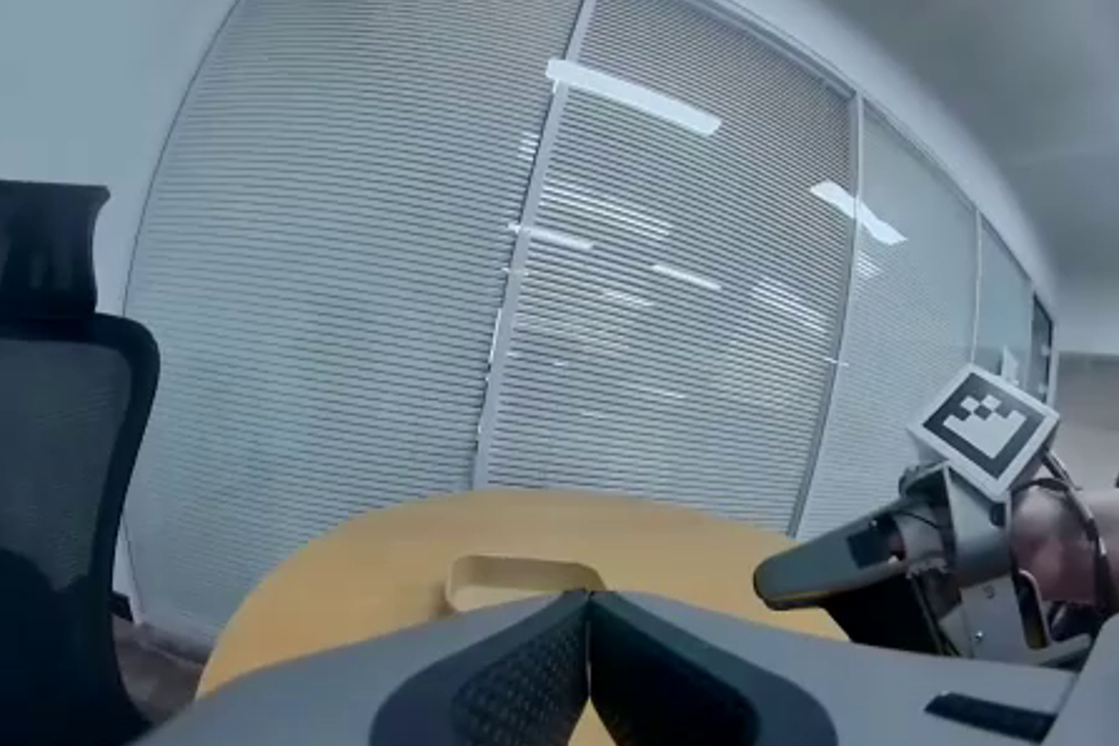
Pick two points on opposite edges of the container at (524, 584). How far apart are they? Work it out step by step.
Actual size ≈ 17.6 cm
Edges: (446, 585), (585, 564)
Size in the image = √((585 - 446)² + (585 - 564)²) = 141 px
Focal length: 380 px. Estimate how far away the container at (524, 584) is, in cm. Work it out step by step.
Distance = focal length × actual size / size in the image = 380 × 17.6 / 141 = 47.4 cm
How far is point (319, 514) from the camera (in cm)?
89.3
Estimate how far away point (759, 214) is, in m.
1.14
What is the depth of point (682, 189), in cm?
105.4
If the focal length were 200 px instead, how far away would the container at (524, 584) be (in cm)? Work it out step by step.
Distance = focal length × actual size / size in the image = 200 × 17.6 / 141 = 25.0 cm
